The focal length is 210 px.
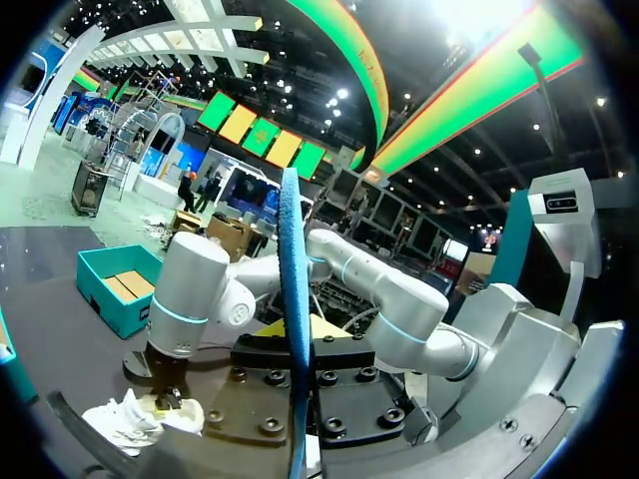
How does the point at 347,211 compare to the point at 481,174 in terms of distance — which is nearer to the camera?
the point at 347,211

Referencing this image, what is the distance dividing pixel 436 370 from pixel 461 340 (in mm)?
85

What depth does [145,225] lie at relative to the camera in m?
2.96

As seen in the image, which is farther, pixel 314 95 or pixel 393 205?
pixel 314 95

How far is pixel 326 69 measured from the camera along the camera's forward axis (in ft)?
13.00

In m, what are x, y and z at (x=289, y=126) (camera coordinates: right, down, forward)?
(-0.812, -3.989, 6.724)

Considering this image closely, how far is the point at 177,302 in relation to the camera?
0.804ft

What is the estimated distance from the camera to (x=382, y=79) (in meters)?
3.63

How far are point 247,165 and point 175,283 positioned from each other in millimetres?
6890

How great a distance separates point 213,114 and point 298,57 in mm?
3515

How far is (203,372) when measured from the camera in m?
0.50

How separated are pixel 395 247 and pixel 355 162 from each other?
4.99m

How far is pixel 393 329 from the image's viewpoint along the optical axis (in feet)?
1.10

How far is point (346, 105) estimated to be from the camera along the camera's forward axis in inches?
194.60

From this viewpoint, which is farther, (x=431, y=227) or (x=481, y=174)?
(x=481, y=174)

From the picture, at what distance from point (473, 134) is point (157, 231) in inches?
286.67

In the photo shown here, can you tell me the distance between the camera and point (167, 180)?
546.4cm

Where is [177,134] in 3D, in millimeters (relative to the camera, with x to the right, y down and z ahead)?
(-4125, -3204, 4928)

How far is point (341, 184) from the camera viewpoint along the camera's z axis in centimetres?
238.2

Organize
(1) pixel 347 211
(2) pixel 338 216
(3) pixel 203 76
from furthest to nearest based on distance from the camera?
(3) pixel 203 76, (2) pixel 338 216, (1) pixel 347 211

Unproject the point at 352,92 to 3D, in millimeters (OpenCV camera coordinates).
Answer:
(1029, -3681, 4319)

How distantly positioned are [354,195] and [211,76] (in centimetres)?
722.5

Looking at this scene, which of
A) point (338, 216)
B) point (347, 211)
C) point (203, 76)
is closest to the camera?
point (347, 211)
